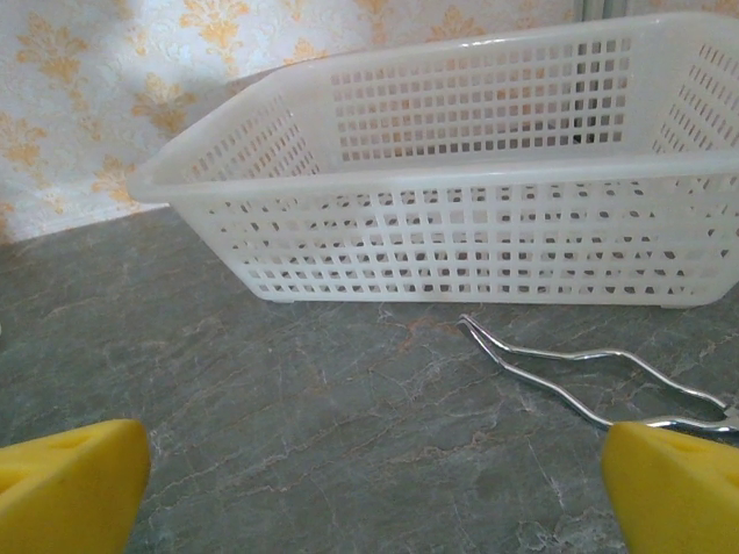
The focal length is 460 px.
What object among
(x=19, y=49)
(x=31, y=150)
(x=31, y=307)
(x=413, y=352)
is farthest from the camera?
(x=31, y=150)

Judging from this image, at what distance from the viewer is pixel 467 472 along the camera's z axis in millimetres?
193

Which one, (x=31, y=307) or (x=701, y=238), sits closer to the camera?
(x=701, y=238)

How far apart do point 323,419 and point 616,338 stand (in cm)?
15.7

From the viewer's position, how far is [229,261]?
27.4 centimetres

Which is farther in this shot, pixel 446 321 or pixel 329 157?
pixel 329 157

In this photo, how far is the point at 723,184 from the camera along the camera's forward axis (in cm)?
16.9

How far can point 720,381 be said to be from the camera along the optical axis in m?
0.204

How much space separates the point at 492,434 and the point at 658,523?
0.131m

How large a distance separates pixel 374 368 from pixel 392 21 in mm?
335

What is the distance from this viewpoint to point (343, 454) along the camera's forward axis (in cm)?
21.0

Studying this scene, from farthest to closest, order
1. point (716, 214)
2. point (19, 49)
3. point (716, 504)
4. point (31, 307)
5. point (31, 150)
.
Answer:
point (31, 150) > point (19, 49) > point (31, 307) > point (716, 214) > point (716, 504)

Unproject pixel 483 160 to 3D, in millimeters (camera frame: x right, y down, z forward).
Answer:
(105, -106, 413)

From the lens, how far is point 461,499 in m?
0.184

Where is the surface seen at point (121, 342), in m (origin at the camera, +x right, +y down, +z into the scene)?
(-0.167, 0.044, 0.307)

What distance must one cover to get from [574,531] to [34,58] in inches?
20.34

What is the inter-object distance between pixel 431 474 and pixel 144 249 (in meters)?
0.332

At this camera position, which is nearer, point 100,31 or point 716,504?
point 716,504

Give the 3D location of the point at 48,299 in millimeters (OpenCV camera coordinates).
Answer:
(-262, 18, 369)

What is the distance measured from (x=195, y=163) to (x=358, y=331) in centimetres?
14.7

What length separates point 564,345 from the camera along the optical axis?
0.238 metres

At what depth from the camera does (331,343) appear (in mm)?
270

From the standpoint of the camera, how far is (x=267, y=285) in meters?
0.287
